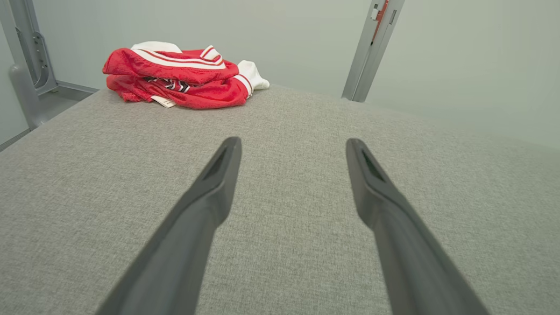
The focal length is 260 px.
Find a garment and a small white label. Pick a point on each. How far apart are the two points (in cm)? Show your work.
Garment: at (150, 69), depth: about 33.3 cm
Small white label: at (162, 100), depth: about 34.5 cm
Gap in the image plane: about 4.0 cm
Depth gap = 34.5 - 33.3 = 1.2 cm
Distance = sqrt(gap in the image plane^2 + depth gap^2) = sqrt(4.0^2 + 1.2^2) = 4.2 cm
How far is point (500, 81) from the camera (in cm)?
70.3
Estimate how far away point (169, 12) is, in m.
0.726
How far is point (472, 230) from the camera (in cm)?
24.7
